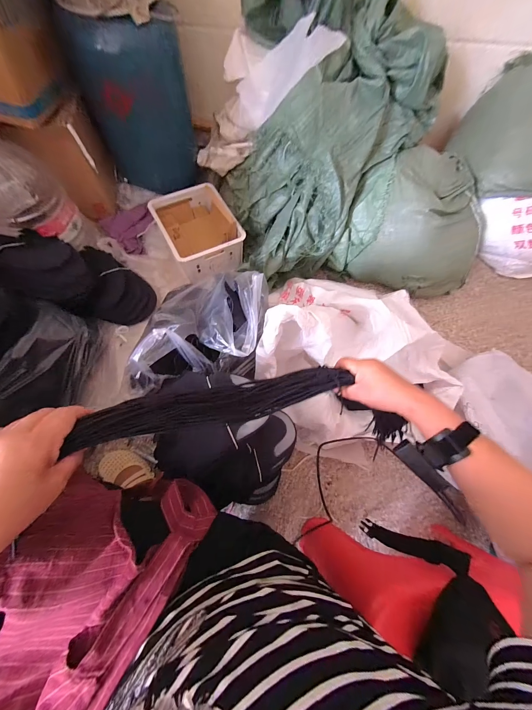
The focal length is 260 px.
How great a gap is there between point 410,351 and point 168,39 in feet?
3.654

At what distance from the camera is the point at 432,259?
0.866 metres

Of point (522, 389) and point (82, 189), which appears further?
point (82, 189)

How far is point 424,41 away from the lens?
0.657 meters

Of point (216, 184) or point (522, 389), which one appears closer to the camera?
point (522, 389)

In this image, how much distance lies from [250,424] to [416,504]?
1.878ft

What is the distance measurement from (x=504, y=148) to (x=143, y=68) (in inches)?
47.48

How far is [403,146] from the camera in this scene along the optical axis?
2.646 feet

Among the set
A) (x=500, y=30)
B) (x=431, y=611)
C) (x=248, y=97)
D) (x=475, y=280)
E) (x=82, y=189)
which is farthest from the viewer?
(x=500, y=30)

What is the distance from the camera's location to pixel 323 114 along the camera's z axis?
2.312ft

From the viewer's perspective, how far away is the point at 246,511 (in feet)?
2.295

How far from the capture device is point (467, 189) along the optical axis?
85.6 cm

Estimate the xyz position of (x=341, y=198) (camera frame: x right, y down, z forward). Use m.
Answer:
(0.224, -0.462, 0.762)

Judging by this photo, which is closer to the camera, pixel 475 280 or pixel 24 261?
pixel 24 261

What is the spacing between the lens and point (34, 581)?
26.0cm

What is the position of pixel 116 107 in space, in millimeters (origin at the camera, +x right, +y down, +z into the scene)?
(-469, -778, 810)

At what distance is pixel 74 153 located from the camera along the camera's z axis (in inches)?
32.04

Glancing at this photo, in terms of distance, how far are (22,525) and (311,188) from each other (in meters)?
0.877

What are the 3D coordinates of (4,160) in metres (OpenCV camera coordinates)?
(-0.702, -0.522, 0.691)

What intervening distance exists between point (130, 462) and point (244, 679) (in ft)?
2.096

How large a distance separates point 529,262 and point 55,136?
1657 millimetres

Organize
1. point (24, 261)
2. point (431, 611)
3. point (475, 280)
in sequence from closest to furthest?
1. point (431, 611)
2. point (24, 261)
3. point (475, 280)

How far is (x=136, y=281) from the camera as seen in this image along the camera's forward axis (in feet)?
2.838
